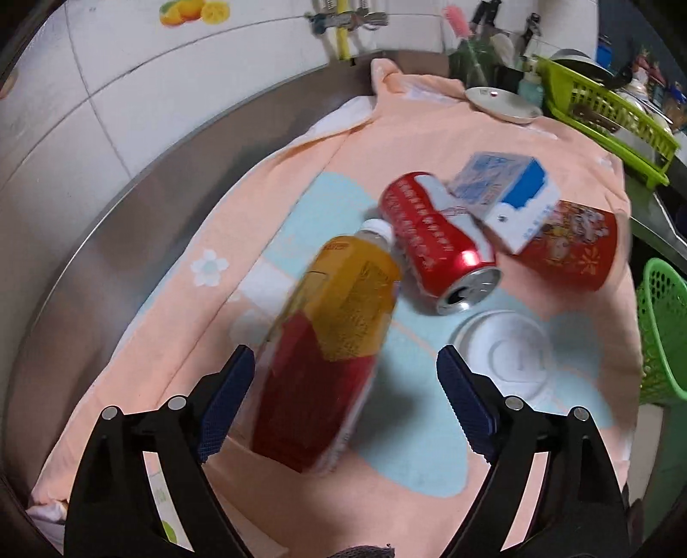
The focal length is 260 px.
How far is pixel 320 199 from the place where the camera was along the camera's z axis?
29.4 cm

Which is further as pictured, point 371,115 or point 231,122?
point 371,115

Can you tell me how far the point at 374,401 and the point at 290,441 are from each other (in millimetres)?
83

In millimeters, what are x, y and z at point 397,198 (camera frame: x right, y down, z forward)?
(40, -62, 198)

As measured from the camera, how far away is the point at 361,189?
297 mm

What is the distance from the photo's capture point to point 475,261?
15.1cm

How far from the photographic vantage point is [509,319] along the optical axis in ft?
0.607

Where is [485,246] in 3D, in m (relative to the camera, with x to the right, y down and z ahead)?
(0.090, -0.021, 0.155)

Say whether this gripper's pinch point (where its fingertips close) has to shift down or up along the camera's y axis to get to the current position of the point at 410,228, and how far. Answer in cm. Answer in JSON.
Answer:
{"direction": "up", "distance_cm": 7.0}

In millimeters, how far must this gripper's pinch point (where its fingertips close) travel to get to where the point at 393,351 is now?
67

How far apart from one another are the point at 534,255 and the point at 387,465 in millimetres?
204

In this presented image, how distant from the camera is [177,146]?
8.17 inches

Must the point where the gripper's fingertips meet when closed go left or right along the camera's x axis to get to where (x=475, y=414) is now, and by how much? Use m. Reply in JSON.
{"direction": "right", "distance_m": 0.043}

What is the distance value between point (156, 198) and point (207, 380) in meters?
0.213

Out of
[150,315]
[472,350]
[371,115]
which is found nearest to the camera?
[472,350]

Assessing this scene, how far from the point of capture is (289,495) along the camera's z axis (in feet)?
0.423

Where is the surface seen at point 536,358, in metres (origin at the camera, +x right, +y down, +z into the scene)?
(0.150, 0.062, 0.162)

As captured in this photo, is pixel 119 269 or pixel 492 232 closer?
pixel 492 232

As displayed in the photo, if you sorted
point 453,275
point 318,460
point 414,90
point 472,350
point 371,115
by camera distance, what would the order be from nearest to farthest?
point 318,460 < point 453,275 < point 472,350 < point 371,115 < point 414,90

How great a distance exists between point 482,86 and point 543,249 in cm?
59.4

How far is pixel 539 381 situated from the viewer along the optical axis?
152mm

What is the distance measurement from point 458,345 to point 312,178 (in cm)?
25.2

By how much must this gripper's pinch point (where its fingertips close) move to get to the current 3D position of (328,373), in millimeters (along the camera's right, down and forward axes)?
(-8, 9, -13)

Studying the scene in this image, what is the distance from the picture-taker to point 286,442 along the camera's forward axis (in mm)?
95

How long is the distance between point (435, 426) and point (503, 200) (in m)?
0.156

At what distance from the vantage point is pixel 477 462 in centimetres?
12.9

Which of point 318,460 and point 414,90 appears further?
point 414,90
